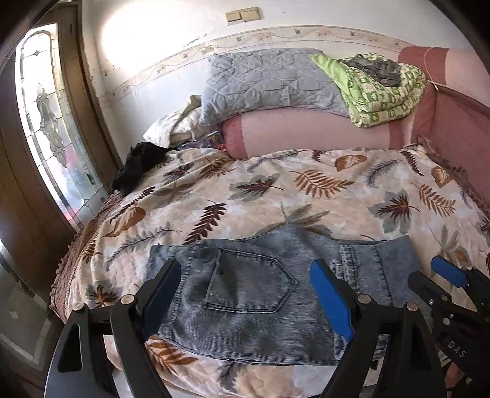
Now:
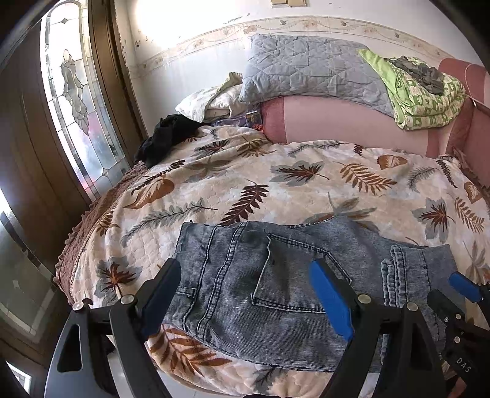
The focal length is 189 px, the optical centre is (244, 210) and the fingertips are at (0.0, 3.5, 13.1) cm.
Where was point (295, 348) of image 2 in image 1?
[242, 343]
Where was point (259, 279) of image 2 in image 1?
[208, 287]
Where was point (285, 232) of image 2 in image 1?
[234, 246]
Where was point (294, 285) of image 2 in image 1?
[241, 290]
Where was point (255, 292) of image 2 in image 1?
[206, 298]
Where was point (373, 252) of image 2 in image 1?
[322, 254]
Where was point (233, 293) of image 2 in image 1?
[190, 300]
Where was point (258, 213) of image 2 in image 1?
[216, 230]
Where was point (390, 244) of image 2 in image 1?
[339, 244]
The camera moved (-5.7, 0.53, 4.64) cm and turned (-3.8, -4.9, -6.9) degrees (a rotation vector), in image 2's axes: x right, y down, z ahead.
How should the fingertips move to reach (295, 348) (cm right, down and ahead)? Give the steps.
Same point in image 1: (242, 343)
Lens distortion: too large to triangulate
Depth: about 15.2 cm
Right of the camera: about 5.3 cm
Down from the camera: about 14.4 cm
Offset = (right, down, depth) - fingertips = (5.3, 14.4, 15.2) - (0.0, 3.5, 13.1) = (5.3, 10.9, 2.1) cm
Between the fingers? no
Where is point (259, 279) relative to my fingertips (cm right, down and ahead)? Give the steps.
Same point in image 1: (208, 287)
Lens distortion: too large to triangulate
Depth: about 21.1 cm
Right of the camera: about 1.8 cm
Down from the camera: about 8.2 cm
Offset = (right, down, depth) - fingertips = (1.8, 8.2, 21.1) - (0.0, 3.5, 13.1) = (1.8, 4.7, 8.0) cm
Between the fingers? no
